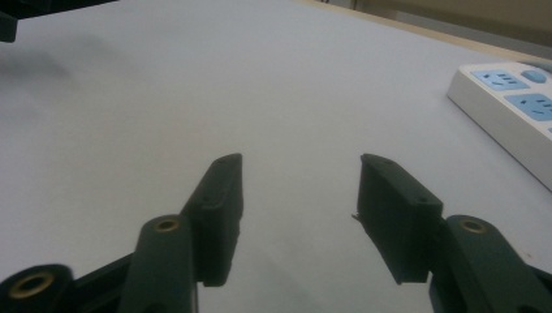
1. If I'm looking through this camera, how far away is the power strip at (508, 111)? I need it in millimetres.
211 millimetres
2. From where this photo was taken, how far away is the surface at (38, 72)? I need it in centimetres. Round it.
30 centimetres
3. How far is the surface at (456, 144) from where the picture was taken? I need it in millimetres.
224 millimetres
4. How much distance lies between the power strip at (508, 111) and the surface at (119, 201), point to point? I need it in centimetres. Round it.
28 centimetres
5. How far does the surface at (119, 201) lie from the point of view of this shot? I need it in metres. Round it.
0.18 metres
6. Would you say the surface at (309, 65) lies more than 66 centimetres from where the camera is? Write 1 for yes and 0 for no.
0
